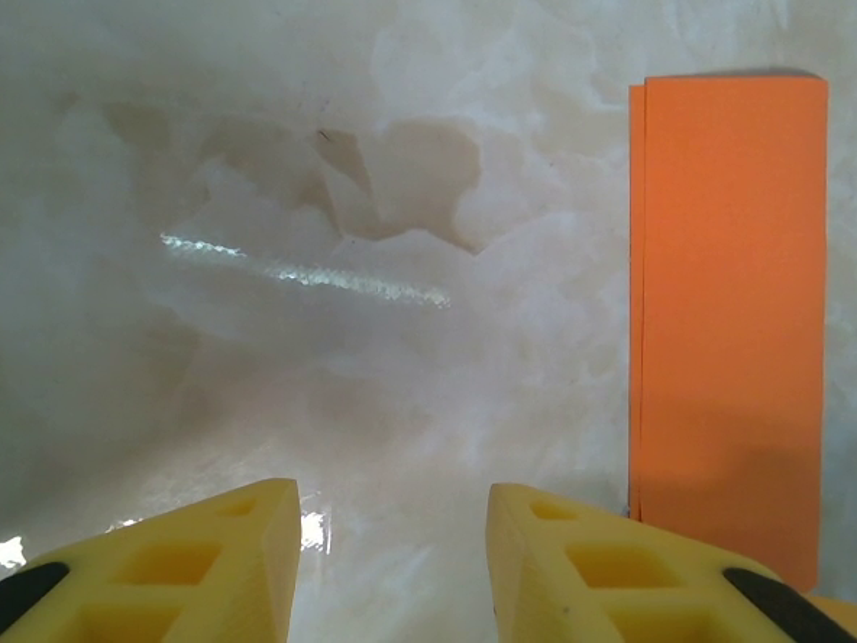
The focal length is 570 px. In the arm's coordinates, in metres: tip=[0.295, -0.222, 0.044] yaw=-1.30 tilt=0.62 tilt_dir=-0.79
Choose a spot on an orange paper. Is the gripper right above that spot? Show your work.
Orange paper: at (728, 151)
Going straight down, the gripper lands at: (315, 440)
Offset right in the image ~ 0.134 m
Offset up in the image ~ 0.067 m
Image right, in the arm's axes = (cos(yaw), sin(yaw)) = (cos(-1.30), sin(-1.30)) = (0.267, -0.964)
Image up, in the arm's axes = (-sin(yaw), cos(yaw)) = (0.964, 0.267)
Move = offset right * image right + offset up * image up = 0.134 * (0.267, -0.964) + 0.067 * (0.964, 0.267) = (0.100, -0.111) m
Goal = tip + move = (0.295, -0.222) + (0.100, -0.111) = (0.395, -0.333) m
Distance to move = sqrt(0.100**2 + (-0.111)**2) = 0.149 m
Lined up (within 0.02 m)? 0.149 >= 0.02, so no
